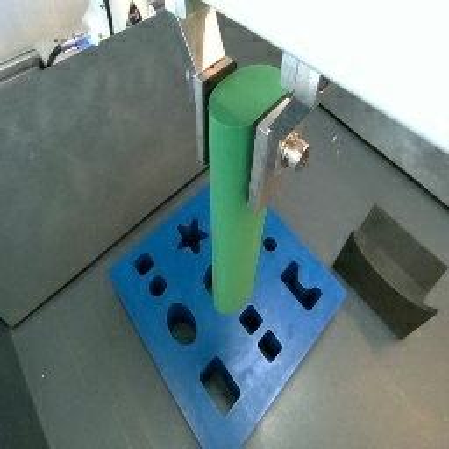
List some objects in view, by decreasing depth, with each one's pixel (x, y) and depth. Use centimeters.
1. dark gray curved block: [393, 272], 43.0 cm
2. blue board with holes: [223, 372], 33.8 cm

